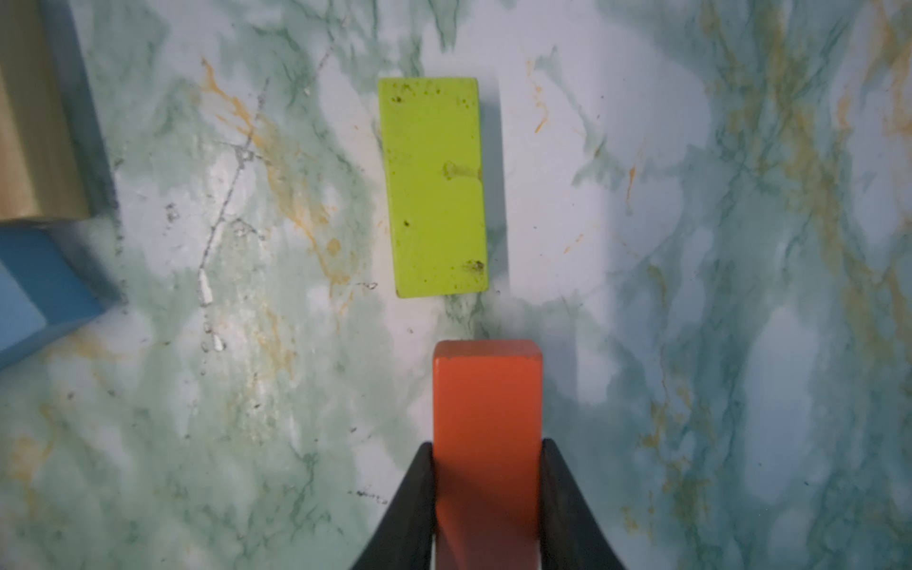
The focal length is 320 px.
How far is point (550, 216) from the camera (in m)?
0.117
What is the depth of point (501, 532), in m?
0.084
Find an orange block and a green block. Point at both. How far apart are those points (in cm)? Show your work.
Orange block: at (486, 394), depth ~ 8.1 cm
Green block: at (434, 187), depth ~ 9.5 cm
Difference in the image plane ~ 5.5 cm
Depth difference = 9.5 - 8.1 = 1.4 cm
Distance = sqrt(difference in the image plane**2 + depth difference**2) = sqrt(5.5**2 + 1.4**2) = 5.7 cm
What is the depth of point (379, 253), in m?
0.110
